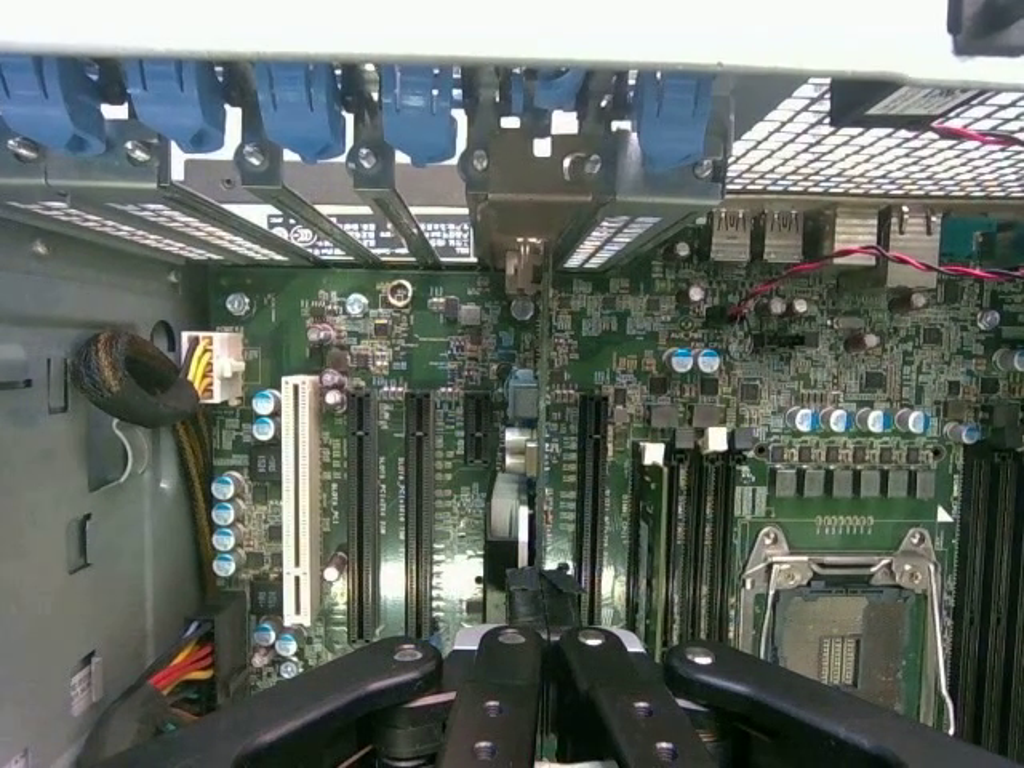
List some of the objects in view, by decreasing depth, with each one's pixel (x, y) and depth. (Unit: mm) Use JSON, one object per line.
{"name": "black PCI slot", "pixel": [988, 642], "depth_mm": 235}
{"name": "green motherboard", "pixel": [780, 480], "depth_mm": 227}
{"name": "black PCI slot", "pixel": [704, 487], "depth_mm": 226}
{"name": "blue silver capacitor", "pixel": [912, 421], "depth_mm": 225}
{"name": "black PCI slot", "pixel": [420, 426], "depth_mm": 224}
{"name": "black RAM slot", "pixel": [477, 405], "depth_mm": 224}
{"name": "black PCI slot", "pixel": [592, 426], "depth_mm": 224}
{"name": "black PCI slot", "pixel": [362, 423], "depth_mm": 222}
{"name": "blue silver capacitor", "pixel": [709, 362], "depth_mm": 222}
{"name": "blue silver capacitor", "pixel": [228, 564], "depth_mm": 219}
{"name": "blue silver capacitor", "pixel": [226, 538], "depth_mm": 218}
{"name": "white PCI slot", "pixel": [301, 452], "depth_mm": 215}
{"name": "white power connector", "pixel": [224, 368], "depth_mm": 205}
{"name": "black braided cable bundle", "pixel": [124, 375], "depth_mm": 161}
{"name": "blue plastic clip", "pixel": [554, 90], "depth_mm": 104}
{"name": "blue plastic clip", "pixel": [418, 120], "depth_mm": 102}
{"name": "blue plastic clip", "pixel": [671, 111], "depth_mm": 101}
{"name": "blue plastic clip", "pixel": [183, 101], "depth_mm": 99}
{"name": "blue plastic clip", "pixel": [300, 104], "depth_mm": 99}
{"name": "blue plastic clip", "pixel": [53, 103], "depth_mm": 98}

